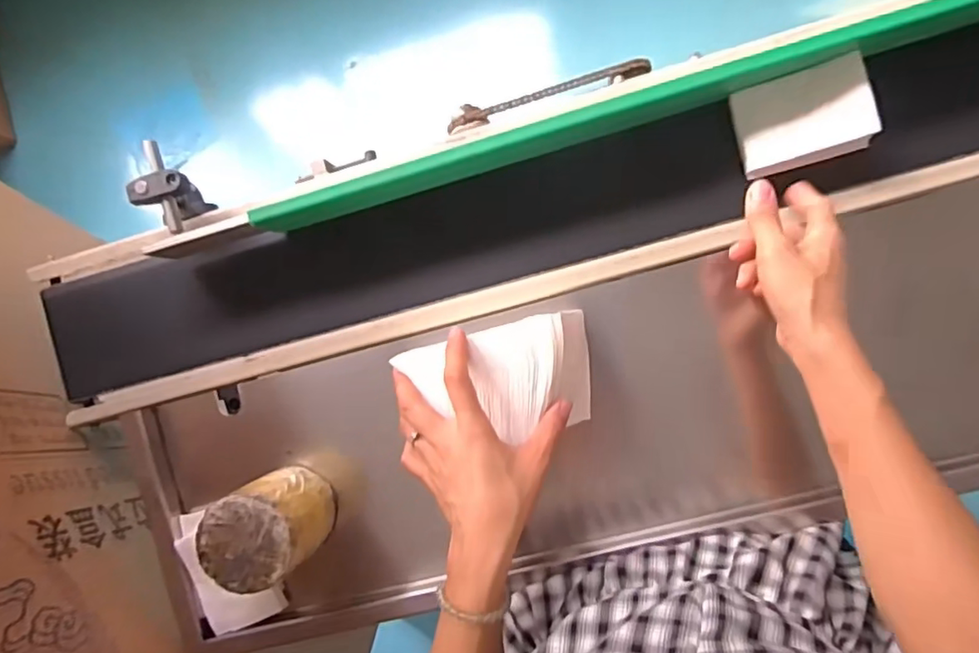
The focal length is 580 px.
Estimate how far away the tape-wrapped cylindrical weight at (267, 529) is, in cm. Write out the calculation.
Edges: (200, 566), (336, 492)
True size ≈ 13.4 cm
Size in the image = √((336 - 200)² + (566 - 492)²) = 155 px
Distance = focal length · true size / size in the image = 580 · 13.4 / 155 = 50.1 cm
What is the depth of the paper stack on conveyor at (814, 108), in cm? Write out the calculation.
Edges: (736, 138), (873, 96)
True size ≈ 12.1 cm
Size in the image = √((873 - 736)² + (138 - 96)²) = 143 px
Distance = focal length · true size / size in the image = 580 · 12.1 / 143 = 49.1 cm
